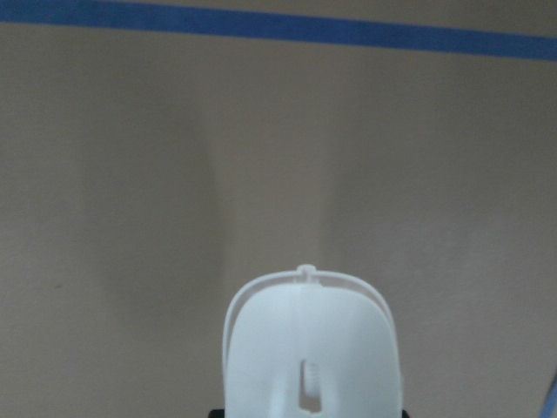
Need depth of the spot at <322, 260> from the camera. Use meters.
That's 0.214 m.
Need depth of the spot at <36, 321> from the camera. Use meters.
That's 0.202 m.
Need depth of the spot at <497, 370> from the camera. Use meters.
That's 0.256 m.
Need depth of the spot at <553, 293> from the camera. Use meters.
That's 0.242 m.
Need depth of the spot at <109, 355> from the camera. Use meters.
That's 0.213 m.
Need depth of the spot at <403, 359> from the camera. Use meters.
That's 0.242 m.
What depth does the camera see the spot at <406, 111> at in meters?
Roughly 0.194 m from the viewpoint.
